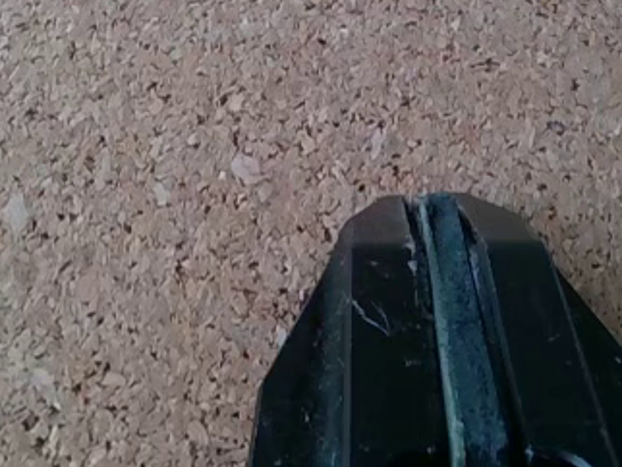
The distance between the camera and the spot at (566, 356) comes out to 2.6 in.
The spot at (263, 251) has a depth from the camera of 4.2 in.
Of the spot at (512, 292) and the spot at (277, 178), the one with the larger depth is the spot at (277, 178).
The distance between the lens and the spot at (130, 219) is 4.3 in.
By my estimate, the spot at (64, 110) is 4.5 in from the camera.
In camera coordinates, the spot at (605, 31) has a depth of 4.5 in.
